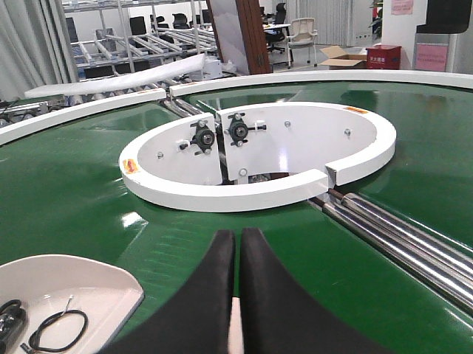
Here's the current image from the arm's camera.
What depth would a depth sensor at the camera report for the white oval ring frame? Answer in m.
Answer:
Roughly 1.078 meters.
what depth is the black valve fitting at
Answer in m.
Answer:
Roughly 1.114 meters.
